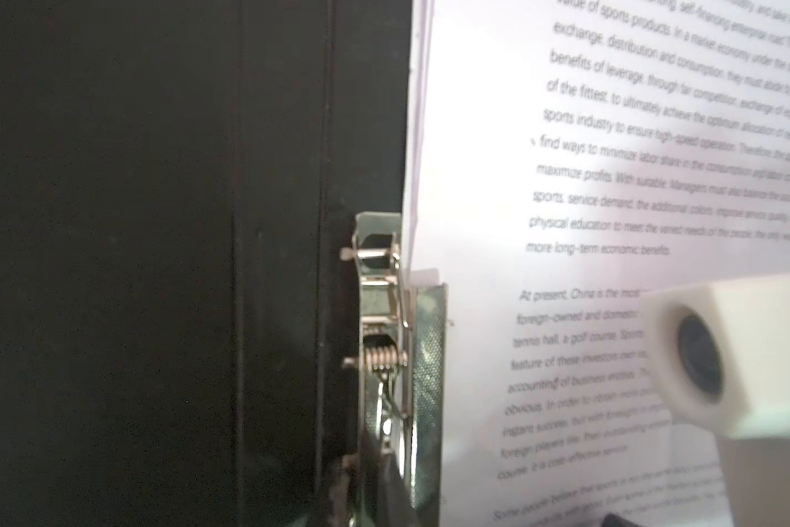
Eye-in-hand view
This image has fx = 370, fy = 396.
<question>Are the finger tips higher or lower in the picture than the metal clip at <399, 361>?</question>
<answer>lower</answer>
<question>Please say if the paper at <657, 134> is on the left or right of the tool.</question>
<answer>right</answer>
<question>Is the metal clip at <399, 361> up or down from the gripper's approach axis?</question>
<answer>up</answer>
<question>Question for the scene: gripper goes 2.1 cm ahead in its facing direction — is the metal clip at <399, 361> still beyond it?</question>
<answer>no</answer>
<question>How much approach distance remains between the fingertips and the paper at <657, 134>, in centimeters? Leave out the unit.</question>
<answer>5.8</answer>
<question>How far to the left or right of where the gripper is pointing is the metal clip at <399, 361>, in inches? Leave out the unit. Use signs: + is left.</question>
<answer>-0.4</answer>
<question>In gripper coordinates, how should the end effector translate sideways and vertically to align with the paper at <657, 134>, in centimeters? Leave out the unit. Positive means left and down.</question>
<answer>[-9.4, -7.1]</answer>
